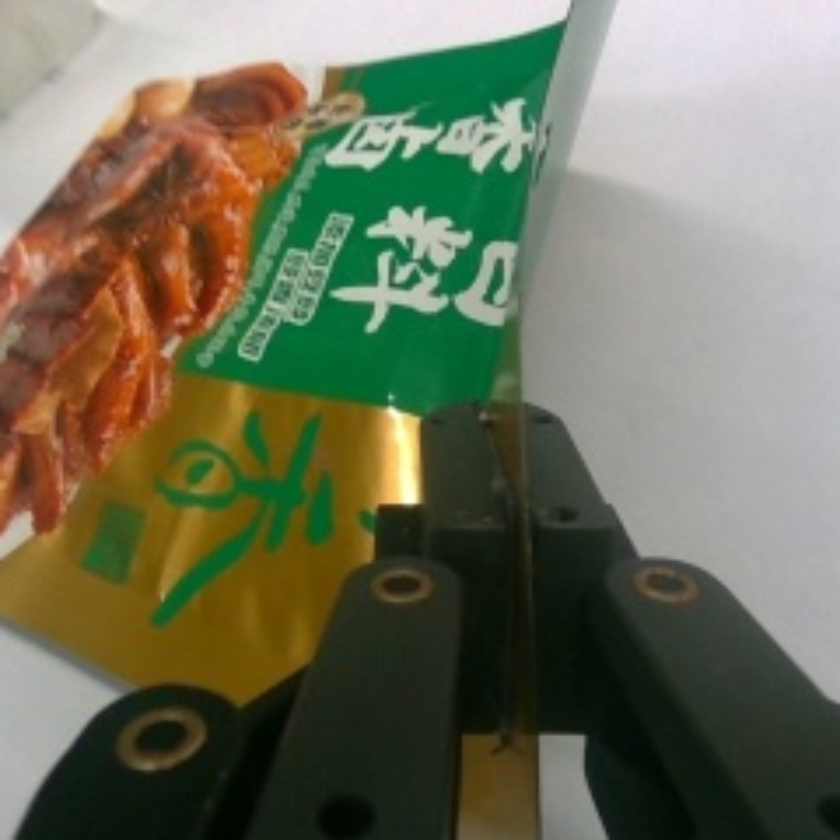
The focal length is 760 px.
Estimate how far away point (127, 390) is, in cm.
17.3
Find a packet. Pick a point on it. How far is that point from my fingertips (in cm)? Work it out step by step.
Where the fingertips would meet: pixel (478, 463), depth ≈ 11.2 cm
Packet: pixel (127, 460), depth ≈ 16.6 cm
Ahead = object depth - fingertip depth = 16.6 - 11.2 = 5.4 cm
Right of the fingertips ≈ -7.3 cm
Down from the fingertips ≈ 0.2 cm
Straight-line distance = √(ahead² + right² + down²) = √(5.4² + (-7.3)² + 0.2²) = 9.1 cm
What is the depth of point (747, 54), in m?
0.21
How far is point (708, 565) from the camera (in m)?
0.14
